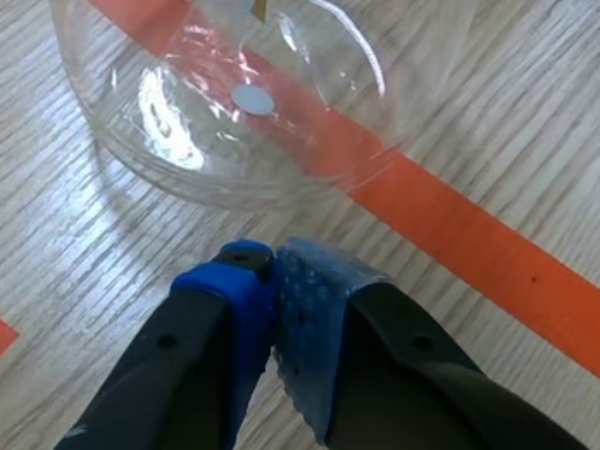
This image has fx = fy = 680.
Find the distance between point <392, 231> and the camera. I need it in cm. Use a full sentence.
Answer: Measured from the camera, point <392, 231> is 17.2 cm away.
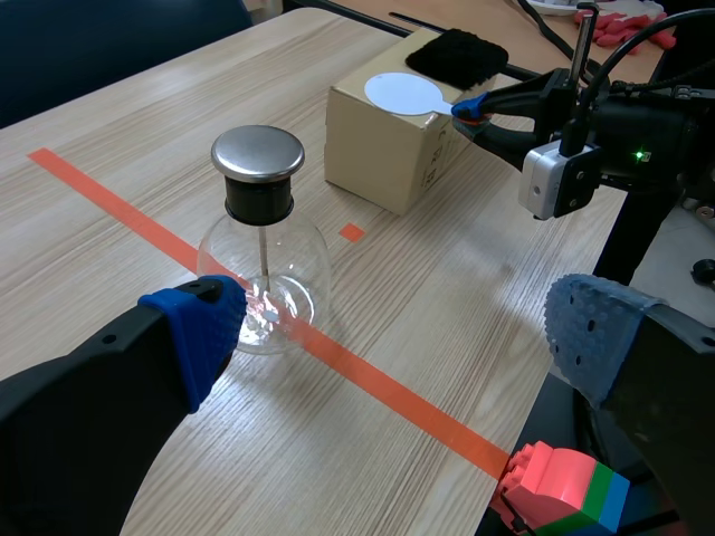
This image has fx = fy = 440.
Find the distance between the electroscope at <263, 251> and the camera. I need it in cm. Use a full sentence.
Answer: Measured from the camera, the electroscope at <263, 251> is 27.3 cm away.
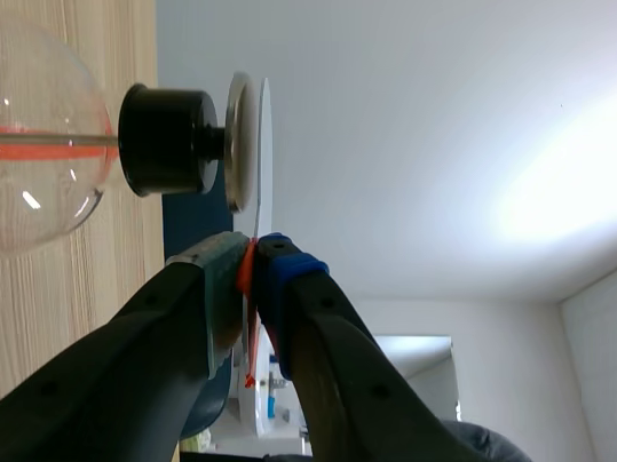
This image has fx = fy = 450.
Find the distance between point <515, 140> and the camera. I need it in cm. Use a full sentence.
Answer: Measured from the camera, point <515, 140> is 145.2 cm away.
